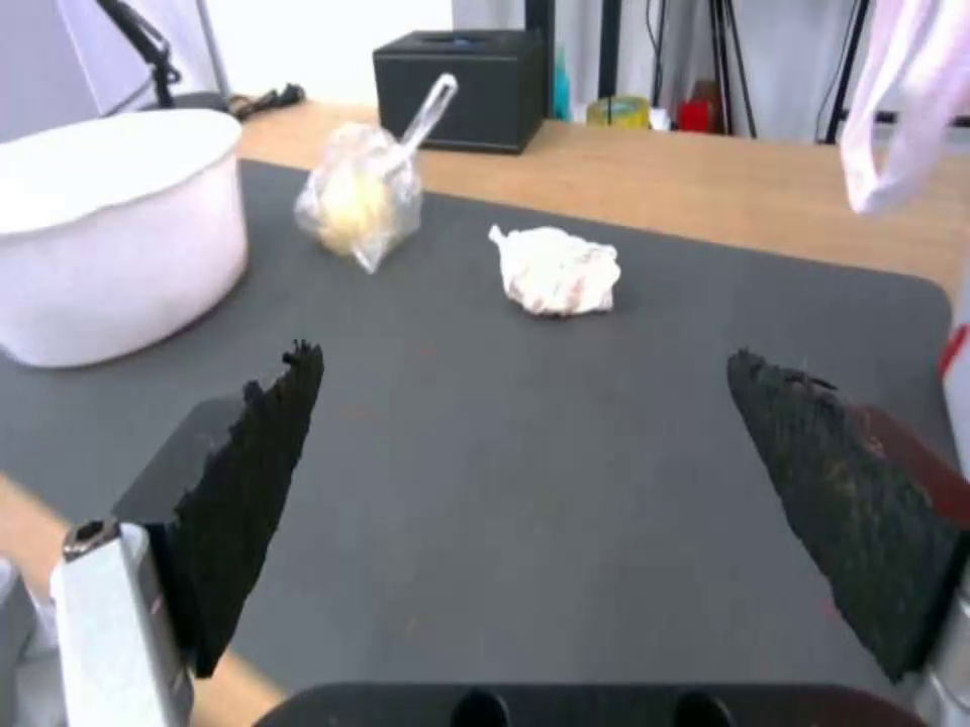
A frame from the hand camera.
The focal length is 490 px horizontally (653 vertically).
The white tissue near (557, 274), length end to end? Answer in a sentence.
The real-world length of the white tissue near (557, 274) comes to approximately 8.9 cm.
